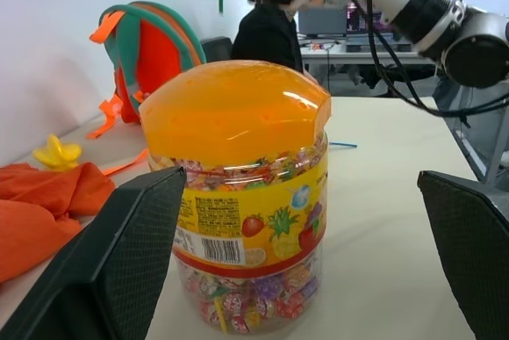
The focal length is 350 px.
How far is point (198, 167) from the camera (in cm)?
20.6
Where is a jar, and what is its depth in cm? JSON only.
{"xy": [240, 123], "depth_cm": 19.9}
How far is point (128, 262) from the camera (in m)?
0.06
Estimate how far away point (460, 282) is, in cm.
8.0
